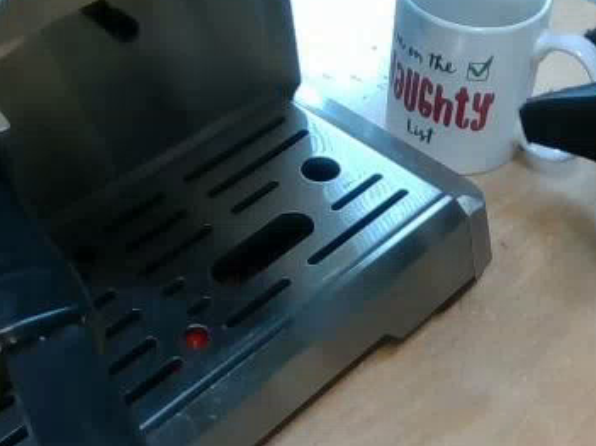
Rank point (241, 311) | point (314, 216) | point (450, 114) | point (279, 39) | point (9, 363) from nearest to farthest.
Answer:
point (9, 363)
point (241, 311)
point (314, 216)
point (279, 39)
point (450, 114)

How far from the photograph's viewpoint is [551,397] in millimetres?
457

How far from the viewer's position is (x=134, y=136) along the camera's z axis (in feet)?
1.53

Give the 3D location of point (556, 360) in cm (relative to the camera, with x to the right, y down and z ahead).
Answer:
(12.1, 6.4, 47.3)

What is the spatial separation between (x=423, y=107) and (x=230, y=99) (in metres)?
0.11

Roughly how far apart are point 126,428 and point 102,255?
0.24 metres

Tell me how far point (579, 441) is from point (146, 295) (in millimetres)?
197

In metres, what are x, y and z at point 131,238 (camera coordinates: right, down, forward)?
(-0.072, 0.007, 0.450)

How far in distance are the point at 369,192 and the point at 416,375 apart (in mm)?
87

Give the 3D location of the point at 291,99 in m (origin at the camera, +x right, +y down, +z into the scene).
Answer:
(-0.003, -0.062, 0.527)

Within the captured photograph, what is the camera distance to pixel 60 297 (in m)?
0.23

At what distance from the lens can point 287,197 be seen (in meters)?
0.47

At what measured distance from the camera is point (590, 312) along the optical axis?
495mm

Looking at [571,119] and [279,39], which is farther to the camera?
[279,39]

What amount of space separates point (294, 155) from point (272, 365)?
0.12 metres

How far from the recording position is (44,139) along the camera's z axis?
42.5 centimetres

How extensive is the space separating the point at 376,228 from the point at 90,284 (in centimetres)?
12.5

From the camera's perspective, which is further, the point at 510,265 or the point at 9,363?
the point at 510,265

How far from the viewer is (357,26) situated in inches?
26.63

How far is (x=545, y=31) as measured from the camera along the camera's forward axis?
52.5 cm

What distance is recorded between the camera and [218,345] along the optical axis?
1.333 ft

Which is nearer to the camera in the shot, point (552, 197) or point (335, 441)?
point (335, 441)

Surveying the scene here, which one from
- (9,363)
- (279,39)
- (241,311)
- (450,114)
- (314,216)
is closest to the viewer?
(9,363)
